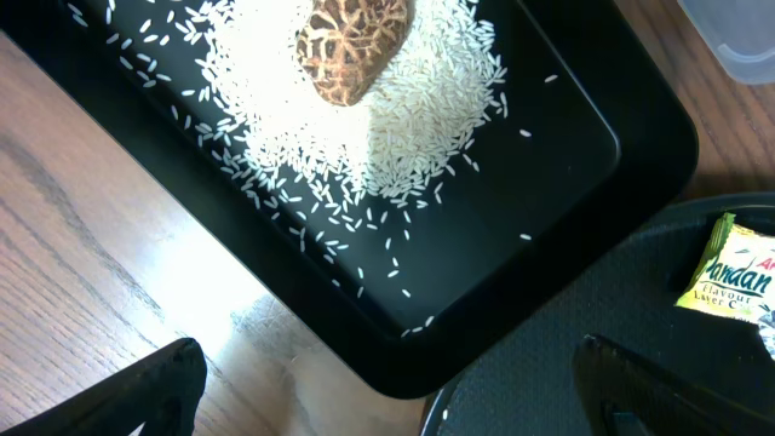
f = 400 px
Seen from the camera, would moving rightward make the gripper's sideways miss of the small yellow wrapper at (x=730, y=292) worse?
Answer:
No
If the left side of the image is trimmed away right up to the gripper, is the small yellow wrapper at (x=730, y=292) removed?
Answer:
No
